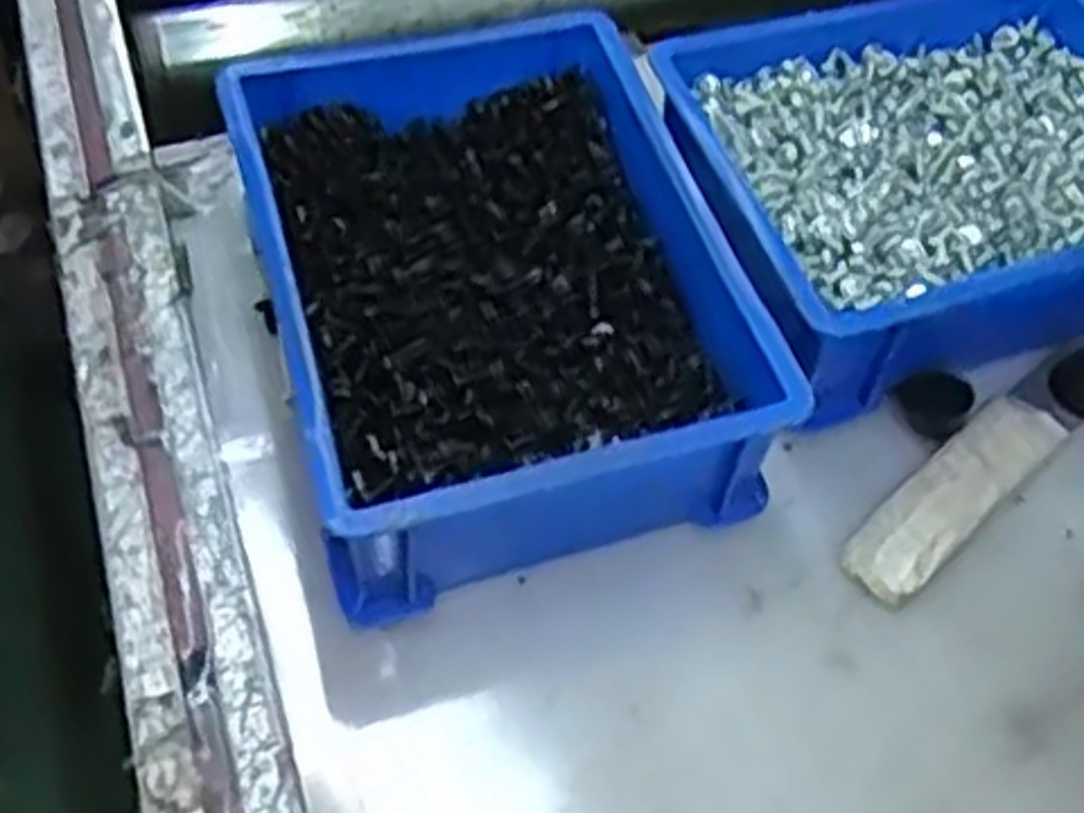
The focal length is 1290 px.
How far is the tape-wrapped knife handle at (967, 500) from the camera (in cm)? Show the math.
Edges: (1038, 408), (862, 586)
Physical size: about 8.5 cm
Size in the image = sqrt((1038 - 862)^2 + (586 - 408)^2) = 250 px
Distance from the camera = focal length * physical size / size in the image = 1290 * 8.5 / 250 = 43.9 cm
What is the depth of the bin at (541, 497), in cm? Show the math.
Edges: (462, 31), (588, 549)
Physical size: about 18.4 cm
Size in the image = sqrt((588 - 462)^2 + (549 - 31)^2) = 533 px
Distance from the camera = focal length * physical size / size in the image = 1290 * 18.4 / 533 = 44.5 cm
